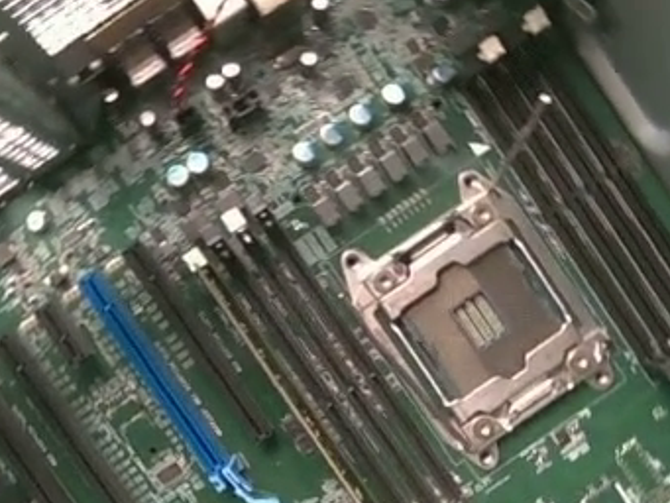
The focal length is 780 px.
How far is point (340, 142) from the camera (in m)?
0.304
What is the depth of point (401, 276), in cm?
30.6
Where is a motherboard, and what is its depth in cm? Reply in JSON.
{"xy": [362, 262], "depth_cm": 30.6}
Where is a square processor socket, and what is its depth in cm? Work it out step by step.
Position in the image: (470, 303)
Edge pixels: (419, 231), (541, 408)
Apparent size = √((541 − 419)² + (408 − 231)²) = 215 px
Actual size ≈ 8.5 cm
Depth = focal length × actual size / apparent size = 780 × 8.5 / 215 = 30.8 cm
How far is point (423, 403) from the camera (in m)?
0.310
